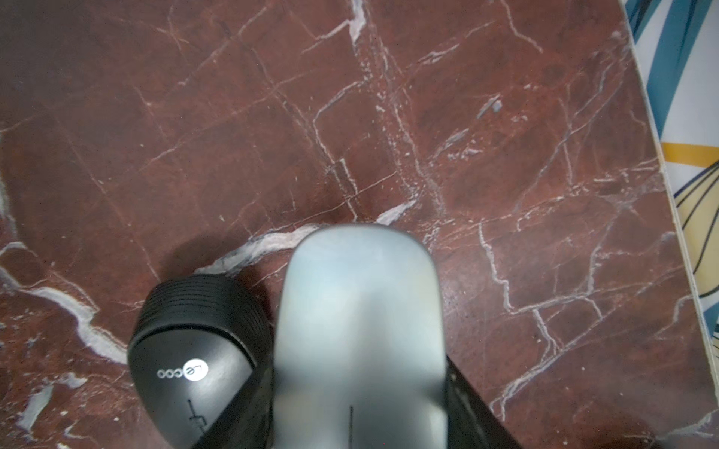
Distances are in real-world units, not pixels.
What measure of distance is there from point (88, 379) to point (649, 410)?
0.339 metres

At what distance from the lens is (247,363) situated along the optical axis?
0.372 feet

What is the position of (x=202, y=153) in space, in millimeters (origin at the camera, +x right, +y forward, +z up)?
(-72, 121, 30)

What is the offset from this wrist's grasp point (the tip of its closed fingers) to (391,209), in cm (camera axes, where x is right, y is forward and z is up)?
(1.9, 3.5, 5.6)

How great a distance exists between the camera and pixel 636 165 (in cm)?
13.3

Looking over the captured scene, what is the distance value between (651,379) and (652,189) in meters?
0.113

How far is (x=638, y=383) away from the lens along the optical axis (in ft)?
0.517

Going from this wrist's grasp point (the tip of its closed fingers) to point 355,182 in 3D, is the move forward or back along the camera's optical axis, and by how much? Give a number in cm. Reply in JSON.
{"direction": "forward", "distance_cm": 3.2}

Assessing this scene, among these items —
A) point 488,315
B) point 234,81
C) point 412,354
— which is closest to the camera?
point 412,354

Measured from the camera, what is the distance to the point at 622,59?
0.403 ft

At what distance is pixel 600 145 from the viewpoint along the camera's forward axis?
130 mm

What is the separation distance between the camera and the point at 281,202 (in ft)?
0.417

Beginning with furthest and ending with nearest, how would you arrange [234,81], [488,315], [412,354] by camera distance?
[488,315] > [234,81] > [412,354]

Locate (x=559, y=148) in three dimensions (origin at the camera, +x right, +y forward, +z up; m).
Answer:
(0.106, 0.129, 0.035)

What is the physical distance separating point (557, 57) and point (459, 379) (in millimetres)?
143

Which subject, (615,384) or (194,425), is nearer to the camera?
(194,425)

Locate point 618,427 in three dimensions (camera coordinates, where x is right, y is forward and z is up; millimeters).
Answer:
(172, 163, -124)

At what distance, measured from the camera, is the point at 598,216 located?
0.137 meters

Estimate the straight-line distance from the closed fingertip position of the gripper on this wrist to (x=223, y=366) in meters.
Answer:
0.059

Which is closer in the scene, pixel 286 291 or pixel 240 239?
pixel 286 291

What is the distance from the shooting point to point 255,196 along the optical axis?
126 millimetres

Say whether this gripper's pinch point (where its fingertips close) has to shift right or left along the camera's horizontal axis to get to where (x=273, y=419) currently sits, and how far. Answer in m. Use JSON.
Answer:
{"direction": "left", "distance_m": 0.024}

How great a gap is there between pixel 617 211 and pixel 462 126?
98 mm

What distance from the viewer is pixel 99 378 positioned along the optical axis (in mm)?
140

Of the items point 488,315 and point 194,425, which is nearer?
point 194,425

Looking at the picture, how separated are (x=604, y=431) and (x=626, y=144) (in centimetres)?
16.9

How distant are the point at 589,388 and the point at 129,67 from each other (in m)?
0.299
